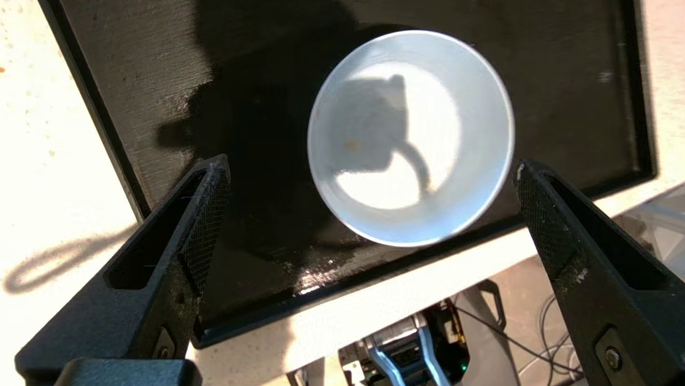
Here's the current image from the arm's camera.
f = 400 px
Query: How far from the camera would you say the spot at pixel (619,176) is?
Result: 32 cm
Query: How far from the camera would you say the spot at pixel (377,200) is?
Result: 27 cm
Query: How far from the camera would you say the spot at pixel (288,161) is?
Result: 27 cm
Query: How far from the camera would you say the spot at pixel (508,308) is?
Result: 129 cm
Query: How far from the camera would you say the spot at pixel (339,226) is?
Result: 28 cm
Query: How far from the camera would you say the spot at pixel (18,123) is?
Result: 24 cm
